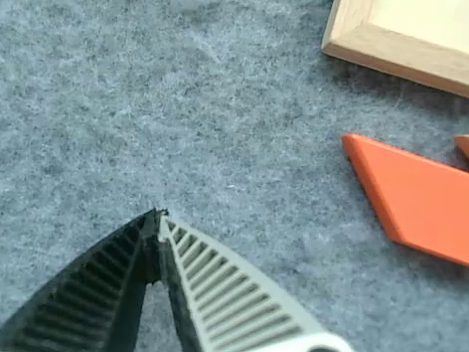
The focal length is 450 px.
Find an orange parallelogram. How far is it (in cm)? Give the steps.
Location: (432, 207)
Opposite edges: (409, 245), (437, 163)
Apparent span = √((437 - 409)² + (245 - 163)²) = 87 px
Real span ≈ 2.5 cm
Depth = focal length × real span / apparent span = 450 × 2.5 / 87 = 12.9 cm
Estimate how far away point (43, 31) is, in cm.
13.8
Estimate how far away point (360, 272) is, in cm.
13.4
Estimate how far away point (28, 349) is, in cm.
8.1
